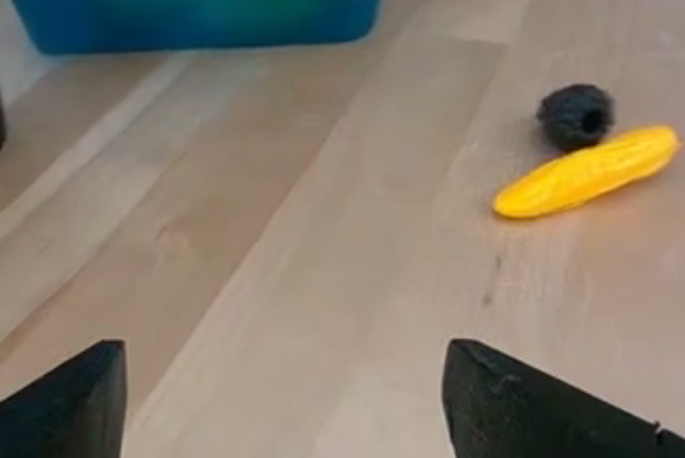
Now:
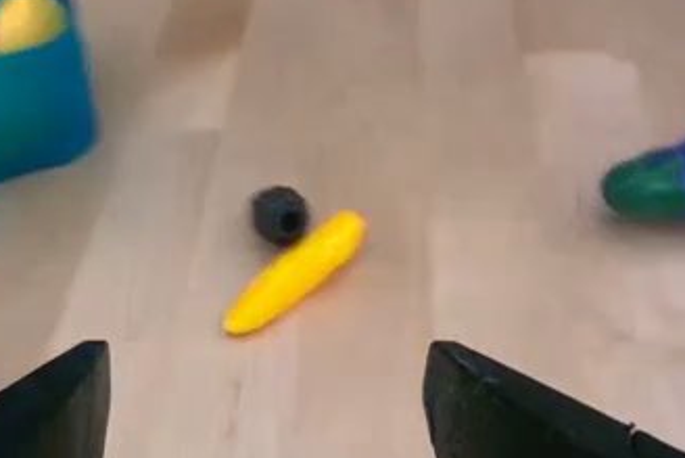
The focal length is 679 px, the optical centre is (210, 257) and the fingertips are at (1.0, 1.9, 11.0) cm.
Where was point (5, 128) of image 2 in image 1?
out of view
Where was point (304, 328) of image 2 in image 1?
[589, 227]
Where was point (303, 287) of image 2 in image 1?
[594, 189]
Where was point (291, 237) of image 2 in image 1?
[587, 138]
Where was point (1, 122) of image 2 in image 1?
out of view
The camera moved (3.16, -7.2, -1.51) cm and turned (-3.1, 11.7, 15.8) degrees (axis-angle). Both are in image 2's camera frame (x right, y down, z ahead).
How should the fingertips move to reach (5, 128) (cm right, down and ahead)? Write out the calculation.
In image 1: out of view, so can't triangulate
Estimated depth ≈ 29.2 cm
Right of the camera = (x − centre x) × depth ÷ focal length = (5 − 210) × 29.2 ÷ 679 = -8.8 cm
Down from the camera = (y − centre y) × depth ÷ focal length = (128 − 257) × 29.2 ÷ 679 = -5.5 cm
From the fingertips = (right, down, depth) − fingertips = (-8.8, -5.5, 29.2) − (1.0, 1.9, 11.0) = (-9.8, -7.4, 18.2) cm
Is that point where the fingertips would close? no
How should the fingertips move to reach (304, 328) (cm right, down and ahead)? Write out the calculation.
In image 1: (589, 227)
Lens distortion: small
Corrected for the turn = (589, 227) rotated by (3.1, -11.7, -15.8) degrees = (402, 118)
Disparity in y = 118 − 328 = -210 px
Pixels from centre = 118 − 257 = -139 px
Depth = (focal length × move down − pixels from centre × move ahead) ÷ disparity = (679 × (-7.2) − (-139) × (-1.51)) ÷ (-210) = (-4888.8 − 209.89) ÷ (-210) = -5098.69 ÷ (-210) = 24.3 cm
Right of the camera = (x − centre x) × depth ÷ focal length = (304 − 210) × 24.3 ÷ 679 = 3.4 cm
Down from the camera = (y − centre y) × depth ÷ focal length = (328 − 257) × 24.3 ÷ 679 = 2.5 cm
From the fingertips = (right, down, depth) − fingertips = (3.4, 2.5, 24.3) − (1.0, 1.9, 11.0) = (2.4, 0.6, 13.3) cm
Is that point where the fingertips would close? no
